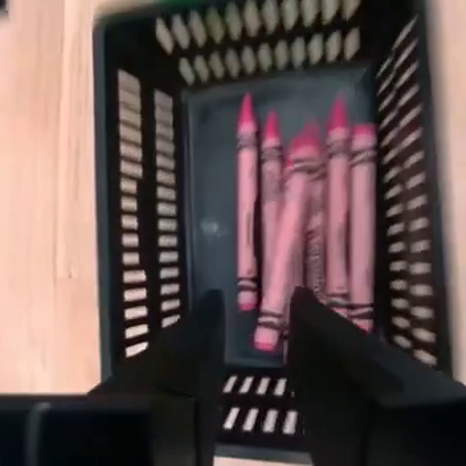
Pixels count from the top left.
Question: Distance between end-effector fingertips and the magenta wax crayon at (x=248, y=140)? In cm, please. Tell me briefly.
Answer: Something like 9.3 cm.

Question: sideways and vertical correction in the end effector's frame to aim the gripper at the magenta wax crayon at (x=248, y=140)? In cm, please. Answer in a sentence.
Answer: It's 0.3 cm right and 2.7 cm up.

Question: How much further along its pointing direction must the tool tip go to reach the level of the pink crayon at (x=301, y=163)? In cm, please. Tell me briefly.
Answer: 7.9 cm from the fingertips.

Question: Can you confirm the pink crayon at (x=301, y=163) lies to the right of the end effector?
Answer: Yes

